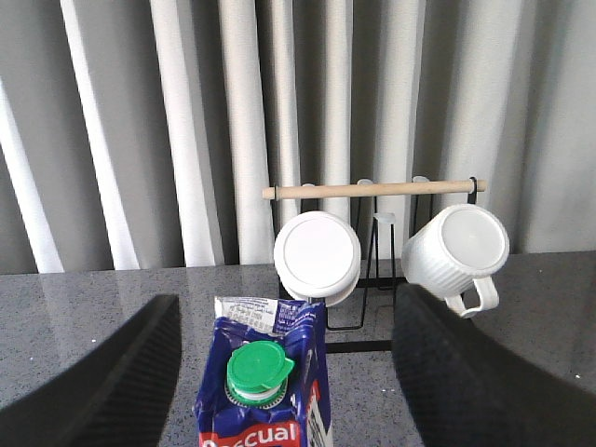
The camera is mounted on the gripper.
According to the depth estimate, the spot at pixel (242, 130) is 23.2 inches from the camera.
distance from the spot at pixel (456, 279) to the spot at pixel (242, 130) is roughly 12.5 inches
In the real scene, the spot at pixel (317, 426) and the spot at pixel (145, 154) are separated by 19.0 inches, point to point.
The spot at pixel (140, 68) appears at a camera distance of 23.2 inches.
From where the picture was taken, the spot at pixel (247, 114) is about 22.8 inches away.
